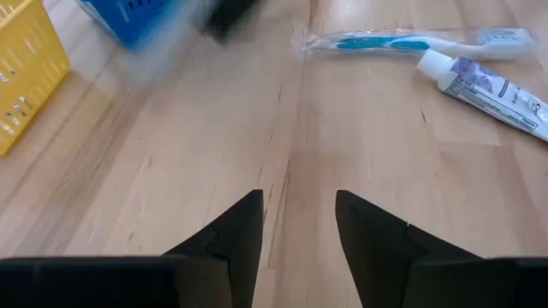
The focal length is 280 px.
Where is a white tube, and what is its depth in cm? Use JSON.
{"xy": [467, 80], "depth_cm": 18.5}
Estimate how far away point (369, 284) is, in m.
0.077
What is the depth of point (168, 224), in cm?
15.4
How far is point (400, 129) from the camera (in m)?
0.185
